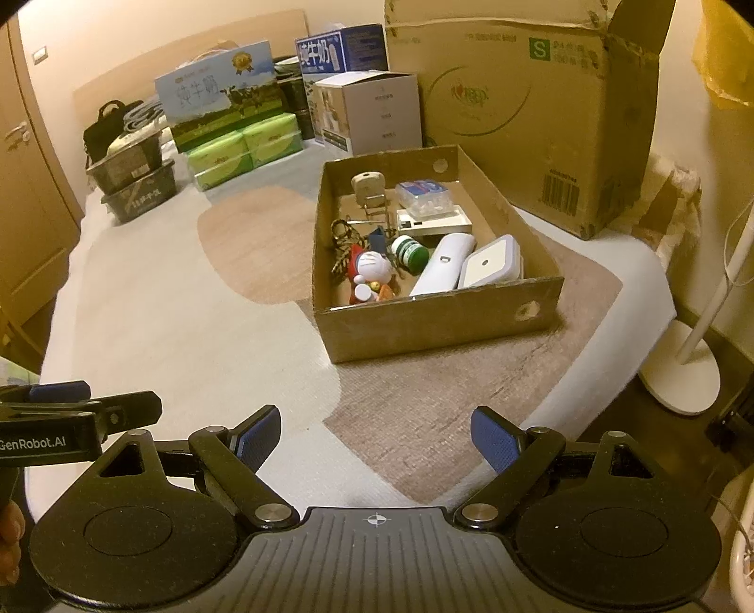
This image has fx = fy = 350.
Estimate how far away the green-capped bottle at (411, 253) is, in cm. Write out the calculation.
Real size ≈ 4.5 cm
Edge pixels: (395, 239), (425, 266)
Size in the image = √((425 - 395)² + (266 - 239)²) = 40 px
Depth = focal length · real size / size in the image = 350 · 4.5 / 40 = 39.4 cm
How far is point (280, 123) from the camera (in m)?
0.678
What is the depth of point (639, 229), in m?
0.399
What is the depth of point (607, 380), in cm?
30.0
